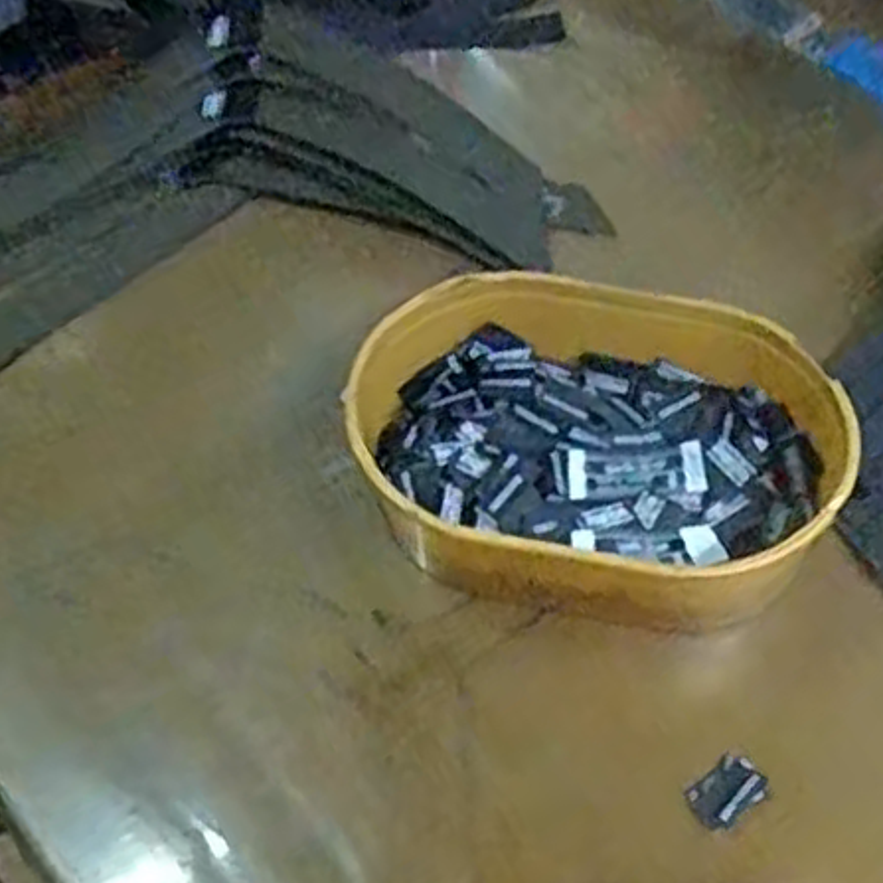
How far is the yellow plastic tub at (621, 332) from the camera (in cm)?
46.3
